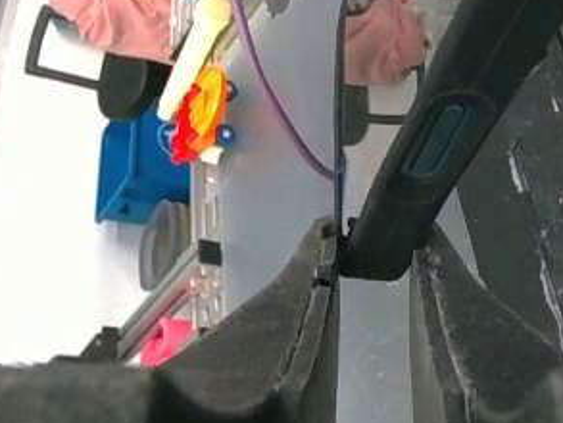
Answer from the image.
* **measured depth of the point at (283, 193):** 78.3 cm
* **the point at (97, 187) range from camera:** 265.1 cm
* **distance the point at (479, 25) to the point at (127, 189):** 242.6 cm
* **camera range to the point at (127, 189):** 245.1 cm
* **depth of the point at (54, 300):** 245.4 cm
